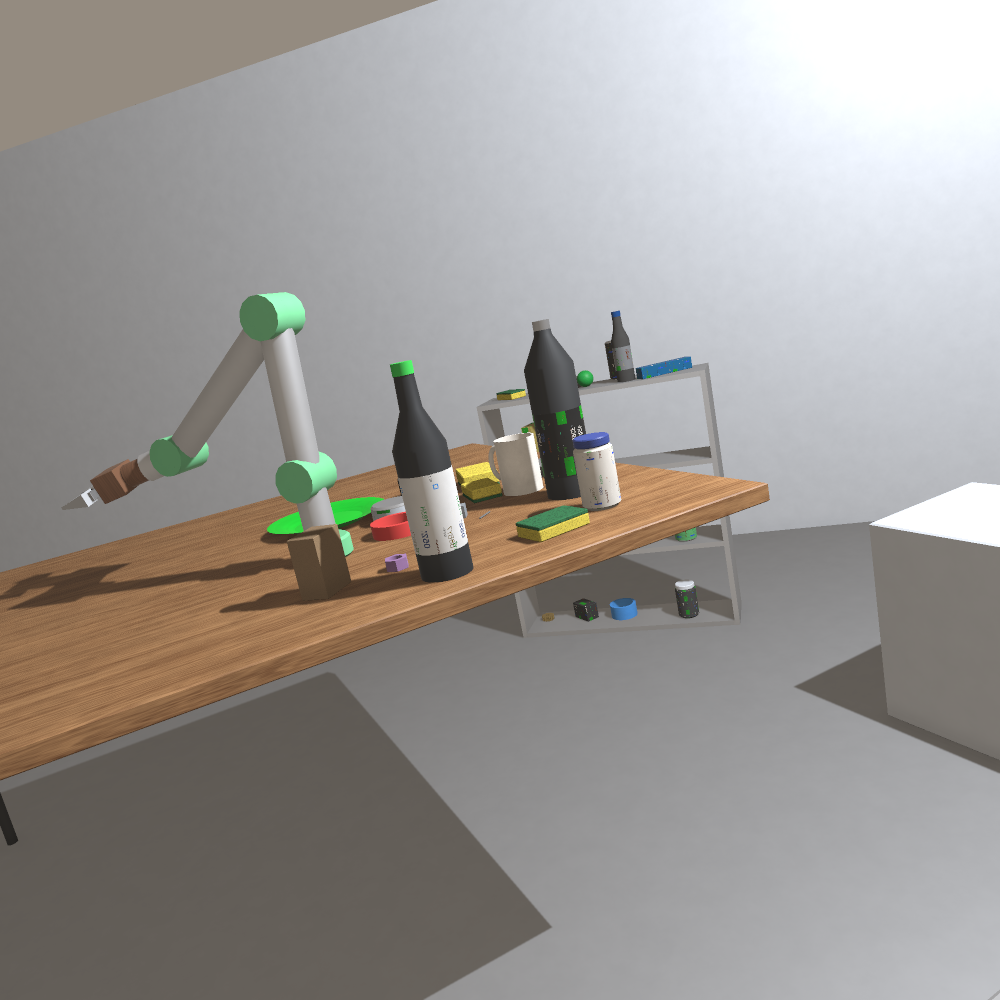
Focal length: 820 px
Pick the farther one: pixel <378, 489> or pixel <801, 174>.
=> pixel <801, 174>
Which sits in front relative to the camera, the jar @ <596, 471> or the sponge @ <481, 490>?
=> jar
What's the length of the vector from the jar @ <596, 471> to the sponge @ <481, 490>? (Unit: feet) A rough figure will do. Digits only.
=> 1
